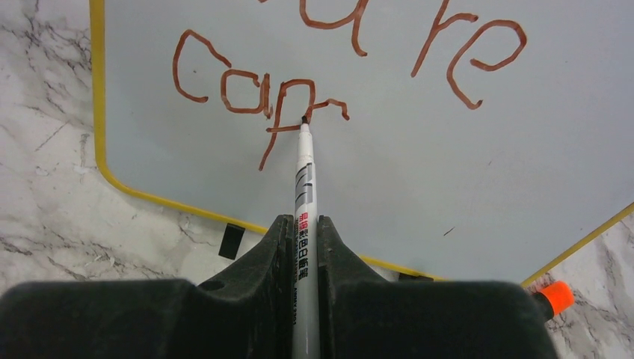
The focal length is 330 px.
Question: Compute the depth of point [607, 168] in camera coordinates.
Answer: 0.203 meters

Question: By what amount is point [202, 223] deeper than the white marker seen at [304, 186]?
Answer: 0.107 meters

Question: 0.34 meters — is the board seen at [448, 164] closer than that to the camera? (Y/N)
Answer: Y

Question: Guess how far point [609, 78] is from the lens.
Answer: 0.167 meters

